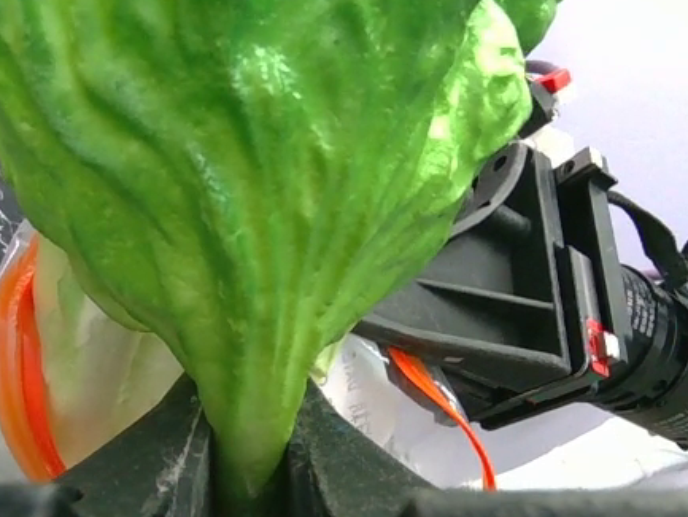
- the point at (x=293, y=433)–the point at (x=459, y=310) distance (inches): 5.4
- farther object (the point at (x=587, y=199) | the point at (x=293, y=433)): point at (x=587, y=199)
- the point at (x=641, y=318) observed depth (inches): 10.8
